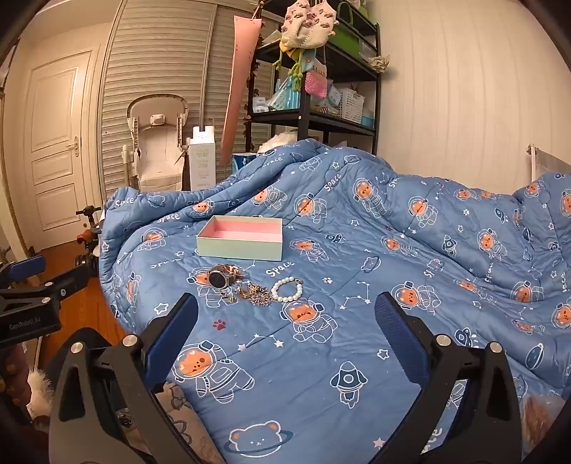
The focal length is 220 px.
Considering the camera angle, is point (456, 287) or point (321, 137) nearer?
point (456, 287)

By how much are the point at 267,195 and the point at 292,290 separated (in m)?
0.365

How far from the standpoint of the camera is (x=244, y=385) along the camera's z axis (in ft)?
0.704

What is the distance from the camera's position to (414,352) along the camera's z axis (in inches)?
2.52

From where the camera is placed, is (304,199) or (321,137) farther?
(321,137)

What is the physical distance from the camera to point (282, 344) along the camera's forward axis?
28.6 centimetres

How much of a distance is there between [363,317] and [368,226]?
1.220ft

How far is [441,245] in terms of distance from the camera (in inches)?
20.33

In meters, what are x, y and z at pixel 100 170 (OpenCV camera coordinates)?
(-1.396, -0.452, 1.180)

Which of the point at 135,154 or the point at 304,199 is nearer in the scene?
the point at 304,199

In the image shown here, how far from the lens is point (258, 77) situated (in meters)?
1.786

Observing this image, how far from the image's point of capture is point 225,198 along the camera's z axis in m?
0.693

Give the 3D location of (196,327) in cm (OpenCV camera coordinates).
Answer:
(-13.5, 14.7, 29.2)

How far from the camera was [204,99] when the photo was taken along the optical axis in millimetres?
1538

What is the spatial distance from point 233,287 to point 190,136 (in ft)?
5.232

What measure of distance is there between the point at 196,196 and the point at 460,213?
0.853m

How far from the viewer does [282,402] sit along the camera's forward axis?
0.644ft

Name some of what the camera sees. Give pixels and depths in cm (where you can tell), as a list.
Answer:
- watch (220,278): 39.9 cm
- blue quilt (393,286): 42.1 cm
- white pearl bracelet (287,290)
